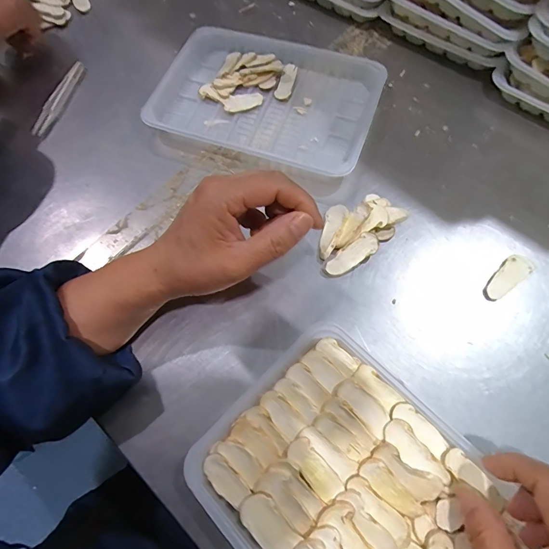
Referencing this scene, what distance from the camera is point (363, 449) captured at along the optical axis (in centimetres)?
26.3

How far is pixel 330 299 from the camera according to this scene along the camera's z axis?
32.9 cm

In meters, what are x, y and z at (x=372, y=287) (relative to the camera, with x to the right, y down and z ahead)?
(0.088, 0.012, 0.332)

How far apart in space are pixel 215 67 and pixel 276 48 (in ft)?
0.249

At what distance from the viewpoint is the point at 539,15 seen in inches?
13.31

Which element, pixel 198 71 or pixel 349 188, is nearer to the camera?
pixel 349 188

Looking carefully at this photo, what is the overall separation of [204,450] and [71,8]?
56.8 cm

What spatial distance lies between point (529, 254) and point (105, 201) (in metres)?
0.416

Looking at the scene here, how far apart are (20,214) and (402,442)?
414mm

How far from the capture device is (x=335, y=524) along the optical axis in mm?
242

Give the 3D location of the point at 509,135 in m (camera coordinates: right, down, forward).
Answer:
(0.250, -0.148, 0.390)

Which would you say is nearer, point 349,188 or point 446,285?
point 446,285

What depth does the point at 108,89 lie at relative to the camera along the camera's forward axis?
44.1 centimetres

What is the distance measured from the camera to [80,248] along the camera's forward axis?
36.6 cm

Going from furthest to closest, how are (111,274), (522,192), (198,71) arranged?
(198,71)
(522,192)
(111,274)

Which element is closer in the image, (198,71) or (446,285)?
(446,285)

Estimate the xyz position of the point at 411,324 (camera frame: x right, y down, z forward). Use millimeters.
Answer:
(119, 44, 319)

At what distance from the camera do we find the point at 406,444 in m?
0.259

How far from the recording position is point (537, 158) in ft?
1.243

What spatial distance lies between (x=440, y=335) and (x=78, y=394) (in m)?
0.289

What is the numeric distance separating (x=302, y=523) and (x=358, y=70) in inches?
17.30

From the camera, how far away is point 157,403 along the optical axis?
0.304 meters

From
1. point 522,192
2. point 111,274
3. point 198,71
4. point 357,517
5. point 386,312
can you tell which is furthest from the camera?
point 198,71
